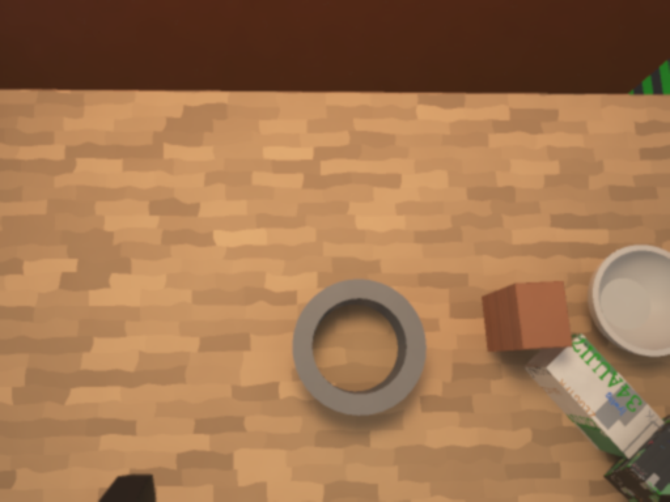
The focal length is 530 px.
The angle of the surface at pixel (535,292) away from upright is 90°.
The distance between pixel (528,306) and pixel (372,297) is 120 millimetres.
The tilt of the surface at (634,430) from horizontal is 0°.
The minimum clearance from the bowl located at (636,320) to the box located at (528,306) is 46 millimetres.
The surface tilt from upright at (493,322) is 0°.
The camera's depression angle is 78°.
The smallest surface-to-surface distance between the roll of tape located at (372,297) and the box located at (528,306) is 64 millimetres.
